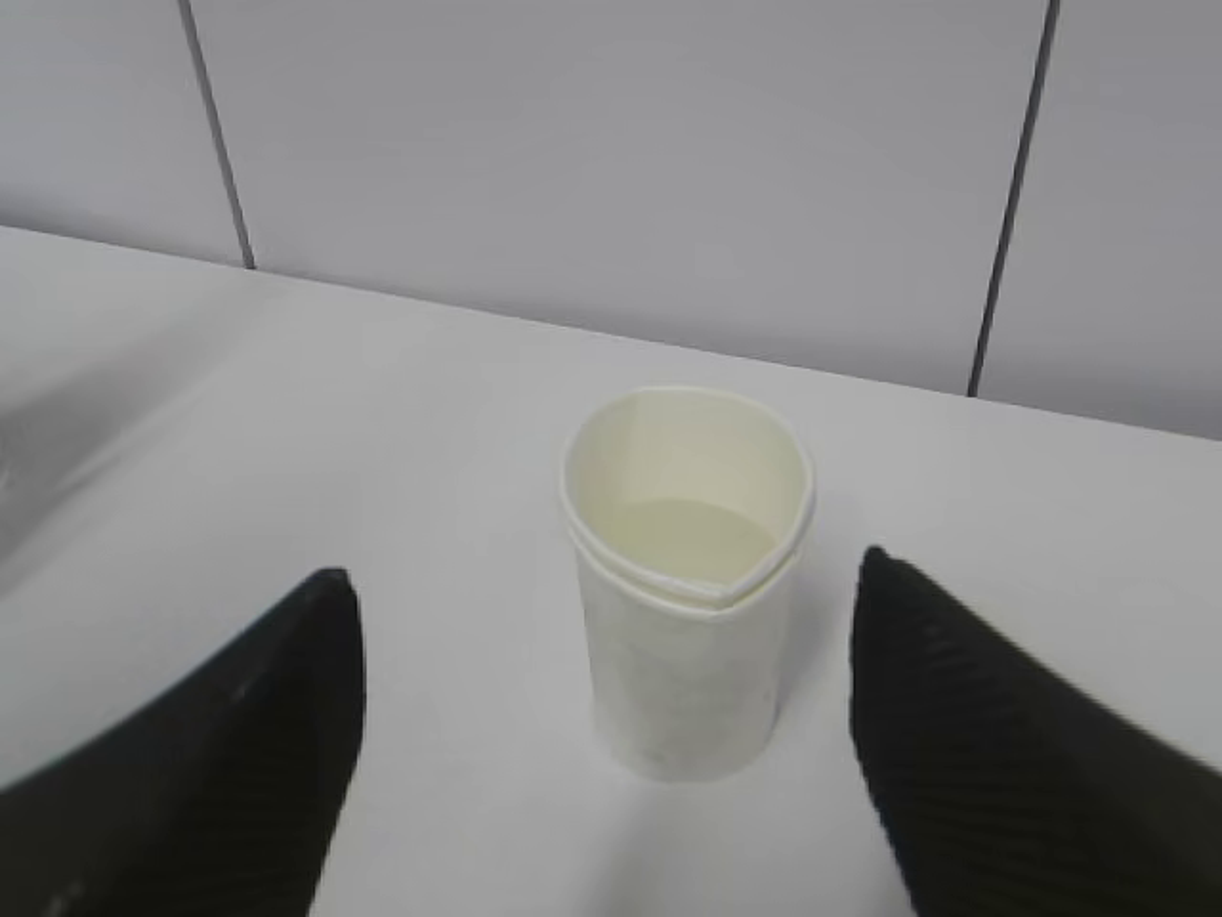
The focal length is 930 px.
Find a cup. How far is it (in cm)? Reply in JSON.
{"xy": [686, 612], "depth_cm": 20.3}
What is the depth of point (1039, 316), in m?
0.396
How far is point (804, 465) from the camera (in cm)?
23.5
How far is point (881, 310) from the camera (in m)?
0.422
